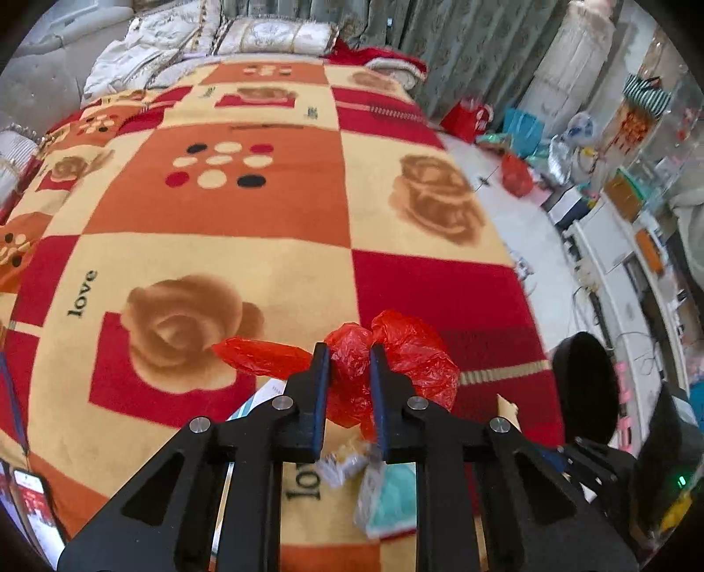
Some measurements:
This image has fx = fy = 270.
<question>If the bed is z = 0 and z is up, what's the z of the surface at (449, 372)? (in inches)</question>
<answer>3.5 inches.</answer>
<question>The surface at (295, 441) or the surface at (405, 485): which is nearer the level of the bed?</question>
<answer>The surface at (405, 485).</answer>
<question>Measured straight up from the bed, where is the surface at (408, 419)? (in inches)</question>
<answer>4.9 inches.</answer>
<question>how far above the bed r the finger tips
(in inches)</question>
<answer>3.0 inches.</answer>
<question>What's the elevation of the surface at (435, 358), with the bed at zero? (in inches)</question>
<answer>3.5 inches.</answer>
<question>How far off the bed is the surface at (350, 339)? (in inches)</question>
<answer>3.2 inches.</answer>
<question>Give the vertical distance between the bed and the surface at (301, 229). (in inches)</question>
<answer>0.0 inches.</answer>
